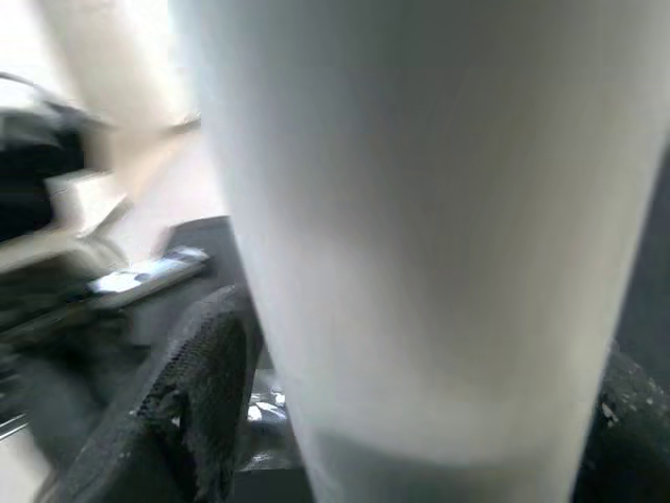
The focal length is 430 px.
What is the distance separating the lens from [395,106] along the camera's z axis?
3.9cm

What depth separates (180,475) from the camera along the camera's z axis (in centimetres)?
6.1

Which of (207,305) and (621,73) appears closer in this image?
(621,73)

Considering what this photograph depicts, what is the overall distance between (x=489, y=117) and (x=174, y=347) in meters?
0.055

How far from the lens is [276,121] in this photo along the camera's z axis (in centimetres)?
4.3

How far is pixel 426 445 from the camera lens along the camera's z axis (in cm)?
5.7

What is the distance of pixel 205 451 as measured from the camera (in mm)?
64

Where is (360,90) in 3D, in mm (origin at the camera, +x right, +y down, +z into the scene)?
(2, -14, 39)

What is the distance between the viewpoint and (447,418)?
0.181 feet

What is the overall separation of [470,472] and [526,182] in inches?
1.62

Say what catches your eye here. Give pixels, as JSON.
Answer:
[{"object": "leg", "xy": [419, 210]}]

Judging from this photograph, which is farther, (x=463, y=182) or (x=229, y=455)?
(x=229, y=455)

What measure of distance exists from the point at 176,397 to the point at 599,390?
6.0 cm

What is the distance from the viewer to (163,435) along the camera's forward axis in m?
0.058

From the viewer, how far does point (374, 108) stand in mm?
39

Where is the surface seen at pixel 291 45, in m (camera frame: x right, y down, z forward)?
(-0.004, -0.019, 0.038)
